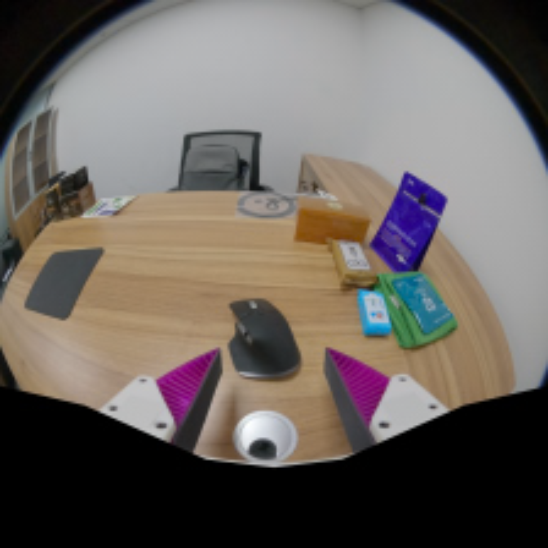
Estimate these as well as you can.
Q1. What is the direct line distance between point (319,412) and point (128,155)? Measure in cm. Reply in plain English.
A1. Just about 216.1 cm.

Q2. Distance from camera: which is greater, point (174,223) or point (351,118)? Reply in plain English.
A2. Point (351,118), it's more distant.

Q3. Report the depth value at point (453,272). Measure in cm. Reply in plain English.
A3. Looks like 43.9 cm.

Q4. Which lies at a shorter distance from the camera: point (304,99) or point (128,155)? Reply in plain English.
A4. That would be point (304,99).

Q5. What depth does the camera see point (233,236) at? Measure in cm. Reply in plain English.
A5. It's roughly 44.2 cm from the lens.

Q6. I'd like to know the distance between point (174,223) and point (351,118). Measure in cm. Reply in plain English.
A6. It comes to 157.3 cm.

